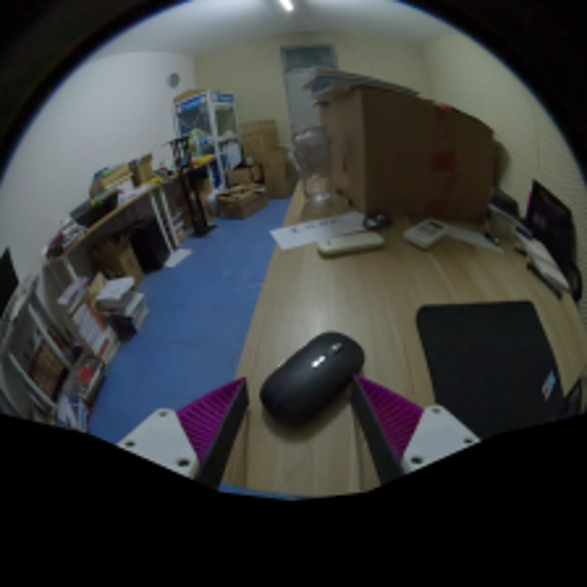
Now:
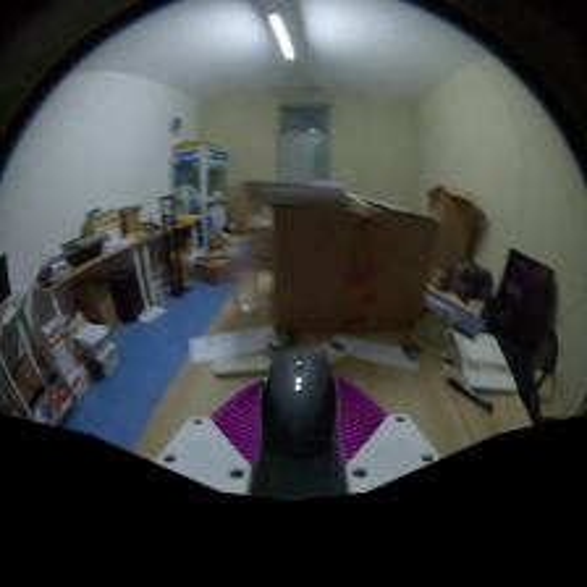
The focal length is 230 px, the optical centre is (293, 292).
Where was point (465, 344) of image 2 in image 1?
[527, 242]
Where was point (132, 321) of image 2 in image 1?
[158, 268]
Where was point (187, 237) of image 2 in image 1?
[203, 177]
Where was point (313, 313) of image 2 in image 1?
[403, 193]
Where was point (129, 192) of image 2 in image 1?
[136, 146]
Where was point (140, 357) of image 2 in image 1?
[172, 302]
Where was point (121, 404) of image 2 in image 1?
[158, 357]
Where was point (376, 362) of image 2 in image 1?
[470, 243]
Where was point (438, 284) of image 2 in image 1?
hidden
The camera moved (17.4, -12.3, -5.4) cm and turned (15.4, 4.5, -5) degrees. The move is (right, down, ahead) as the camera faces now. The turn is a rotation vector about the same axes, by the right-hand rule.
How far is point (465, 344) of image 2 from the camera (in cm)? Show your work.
In image 1: (527, 242)
Lens distortion: too large to triangulate
Depth by eye ~ 47.7 cm
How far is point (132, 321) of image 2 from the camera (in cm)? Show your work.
In image 1: (158, 268)
Lens distortion: too large to triangulate
Depth by eye ~ 187.0 cm
